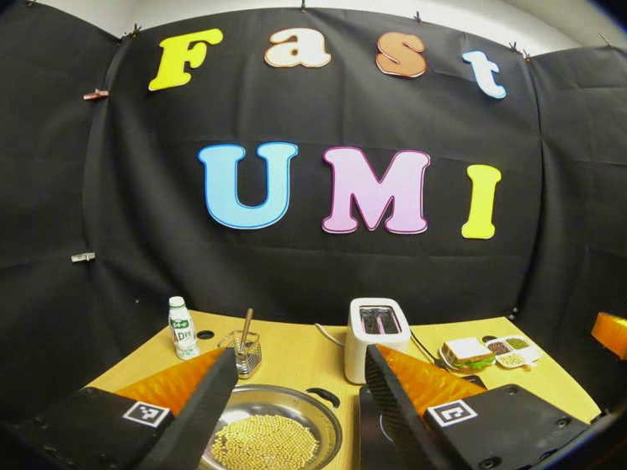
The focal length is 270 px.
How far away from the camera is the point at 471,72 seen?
0.743 m

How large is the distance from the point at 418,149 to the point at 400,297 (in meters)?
0.586

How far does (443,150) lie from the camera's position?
814 mm

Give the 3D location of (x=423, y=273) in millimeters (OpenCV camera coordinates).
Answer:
(390, 157, 902)

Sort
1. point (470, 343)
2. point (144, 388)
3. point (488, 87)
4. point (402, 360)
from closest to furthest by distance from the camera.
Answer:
point (144, 388), point (402, 360), point (470, 343), point (488, 87)

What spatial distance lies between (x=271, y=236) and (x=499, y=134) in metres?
0.961

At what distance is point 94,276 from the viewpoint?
77.7cm

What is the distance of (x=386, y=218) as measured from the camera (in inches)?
34.33

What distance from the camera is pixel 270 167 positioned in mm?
846

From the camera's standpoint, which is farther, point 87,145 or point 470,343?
point 87,145

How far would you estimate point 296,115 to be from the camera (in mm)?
813

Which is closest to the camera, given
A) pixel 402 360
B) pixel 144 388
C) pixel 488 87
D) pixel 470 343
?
pixel 144 388

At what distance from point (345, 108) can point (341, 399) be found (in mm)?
932

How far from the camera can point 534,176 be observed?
0.817 metres

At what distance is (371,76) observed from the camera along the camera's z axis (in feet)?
2.541

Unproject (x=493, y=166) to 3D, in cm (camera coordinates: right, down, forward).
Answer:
(66.9, -28.4, 81.6)

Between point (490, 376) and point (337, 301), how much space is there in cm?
59.6

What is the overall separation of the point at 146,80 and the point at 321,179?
859mm

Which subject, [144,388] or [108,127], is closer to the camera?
[144,388]

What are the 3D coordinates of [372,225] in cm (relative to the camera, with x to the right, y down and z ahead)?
(19.1, -3.4, 87.2)

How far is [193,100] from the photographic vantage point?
2.614ft

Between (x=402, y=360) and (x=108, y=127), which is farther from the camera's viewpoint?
(x=108, y=127)

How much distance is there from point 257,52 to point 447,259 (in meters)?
1.101
